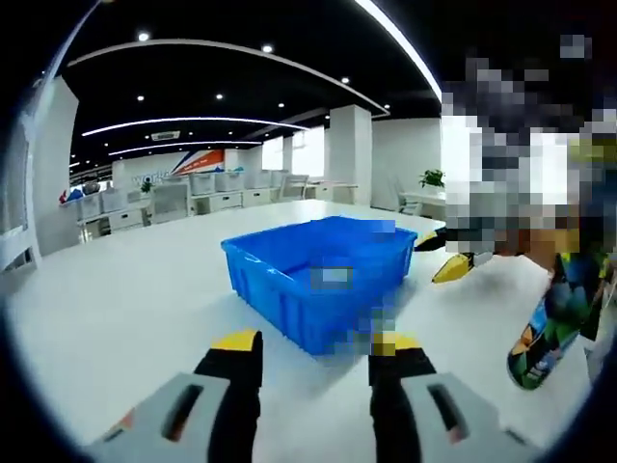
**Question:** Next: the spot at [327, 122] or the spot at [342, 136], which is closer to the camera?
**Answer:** the spot at [342, 136]

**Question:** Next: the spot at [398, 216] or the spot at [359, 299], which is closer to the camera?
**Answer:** the spot at [359, 299]

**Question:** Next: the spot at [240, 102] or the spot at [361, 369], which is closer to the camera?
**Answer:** the spot at [361, 369]

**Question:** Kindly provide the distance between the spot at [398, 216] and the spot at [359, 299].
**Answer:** 0.67 m

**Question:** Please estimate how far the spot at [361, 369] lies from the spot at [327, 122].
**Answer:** 5.98 m

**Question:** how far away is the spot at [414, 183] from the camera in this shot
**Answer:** 4.36 m

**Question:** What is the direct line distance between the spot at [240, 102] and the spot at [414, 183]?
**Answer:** 4.54 m

